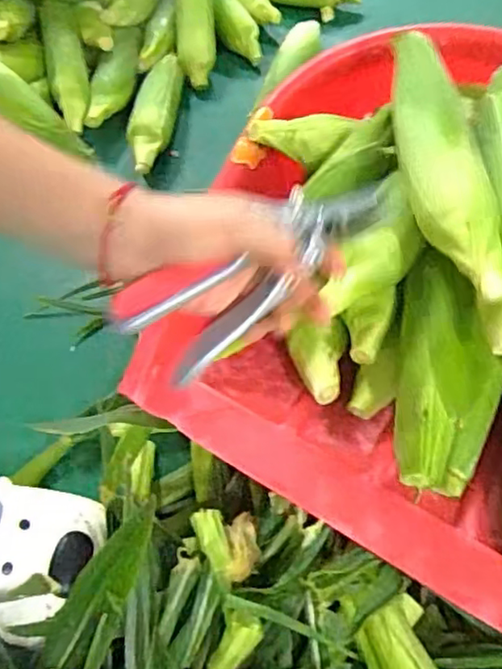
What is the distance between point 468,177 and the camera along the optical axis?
402mm

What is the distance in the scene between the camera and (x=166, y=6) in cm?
93.8

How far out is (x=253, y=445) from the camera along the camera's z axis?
49.5 cm

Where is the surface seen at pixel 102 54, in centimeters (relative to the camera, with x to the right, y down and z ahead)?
(-21.7, -40.8, 87.9)

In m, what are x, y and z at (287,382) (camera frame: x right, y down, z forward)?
(0.032, 0.041, 0.551)

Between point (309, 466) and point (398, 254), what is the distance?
175mm

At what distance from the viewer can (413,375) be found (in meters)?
0.45

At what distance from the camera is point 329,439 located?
51.3cm

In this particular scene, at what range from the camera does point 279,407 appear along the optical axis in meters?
0.53

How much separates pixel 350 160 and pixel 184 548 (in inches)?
12.99

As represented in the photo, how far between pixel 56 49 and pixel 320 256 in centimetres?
64.5

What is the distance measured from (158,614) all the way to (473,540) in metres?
0.23

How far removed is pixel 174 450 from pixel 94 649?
190 millimetres

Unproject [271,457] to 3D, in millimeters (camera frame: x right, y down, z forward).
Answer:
(16, 93, 489)

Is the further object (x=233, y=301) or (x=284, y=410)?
(x=284, y=410)

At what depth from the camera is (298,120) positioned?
1.740 ft

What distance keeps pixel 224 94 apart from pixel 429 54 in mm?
470

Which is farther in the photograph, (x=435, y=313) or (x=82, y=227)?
(x=435, y=313)

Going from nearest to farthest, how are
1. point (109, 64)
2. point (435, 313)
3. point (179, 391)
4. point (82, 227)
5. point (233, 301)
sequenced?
point (82, 227) → point (233, 301) → point (435, 313) → point (179, 391) → point (109, 64)

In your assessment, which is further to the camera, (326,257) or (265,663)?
(265,663)

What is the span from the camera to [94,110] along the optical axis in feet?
2.74

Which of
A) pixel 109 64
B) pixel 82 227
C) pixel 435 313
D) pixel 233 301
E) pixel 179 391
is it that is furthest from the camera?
pixel 109 64

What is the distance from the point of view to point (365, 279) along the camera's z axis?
0.46 m
